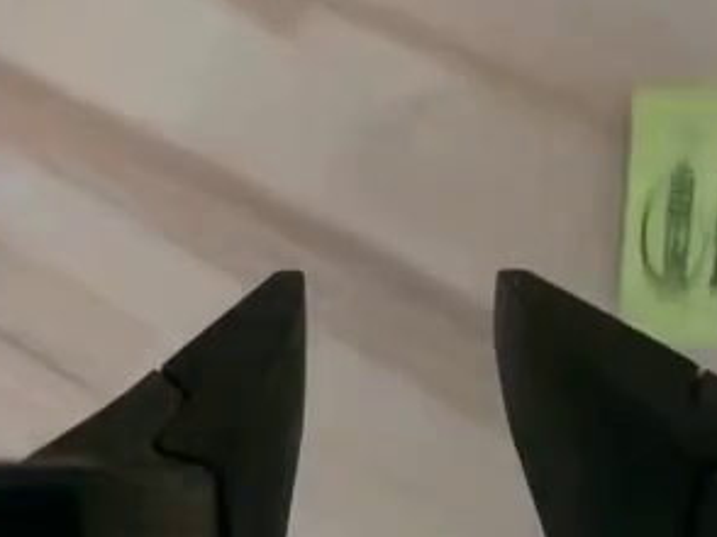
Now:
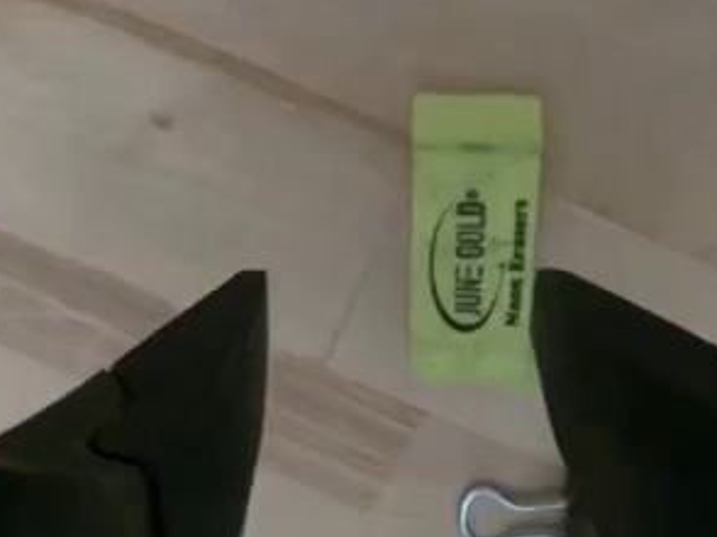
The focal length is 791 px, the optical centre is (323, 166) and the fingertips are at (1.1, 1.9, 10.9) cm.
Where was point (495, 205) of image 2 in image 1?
[703, 175]
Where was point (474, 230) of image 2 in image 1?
[684, 196]
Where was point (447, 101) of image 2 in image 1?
[664, 93]
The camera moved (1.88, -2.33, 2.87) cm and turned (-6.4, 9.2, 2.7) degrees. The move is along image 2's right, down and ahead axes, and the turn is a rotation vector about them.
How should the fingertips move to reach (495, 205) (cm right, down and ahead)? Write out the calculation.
Same point in image 1: (703, 175)
Lens distortion: small
Without the rotation = (703, 175) rotated by (6.4, -9.2, -2.7) degrees = (556, 74)
Shift in y = 74 - 205 = -131 px
Pixels from centre = 74 - 166 = -92 px
Depth = (focal length * move down - pixels from centre * move ahead) / shift = (791 * (-2.33) - (-92) * 2.87) / (-131) = (-1843.03 - (-264.04)) / (-131) = -1578.99 / (-131) = 12.1 cm
Right of the camera = (x - centre x) * depth / focal length = (495 - 323) * 12.1 / 791 = 2.6 cm
Down from the camera = (y - centre y) * depth / focal length = (205 - 166) * 12.1 / 791 = 0.6 cm
From the fingertips = (right, down, depth) - fingertips = (2.6, 0.6, 12.1) - (1.1, 1.9, 10.9) = (1.5, -1.3, 1.2) cm
Would closing now pinch that exact spot? no
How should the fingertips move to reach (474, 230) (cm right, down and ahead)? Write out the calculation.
Same point in image 1: (684, 196)
Lens distortion: small
Without the rotation = (684, 196) rotated by (6.4, -9.2, -2.7) degrees = (540, 95)
Shift in y = 95 - 230 = -135 px
Pixels from centre = 95 - 166 = -71 px
Depth = (focal length * move down - pixels from centre * move ahead) / shift = (791 * (-2.33) - (-71) * 2.87) / (-135) = (-1843.03 - (-203.77)) / (-135) = -1639.26 / (-135) = 12.1 cm
Right of the camera = (x - centre x) * depth / focal length = (474 - 323) * 12.1 / 791 = 2.3 cm
Down from the camera = (y - centre y) * depth / focal length = (230 - 166) * 12.1 / 791 = 1.0 cm
From the fingertips = (right, down, depth) - fingertips = (2.3, 1.0, 12.1) - (1.1, 1.9, 10.9) = (1.2, -0.9, 1.2) cm
Would closing now pinch that exact spot? maybe
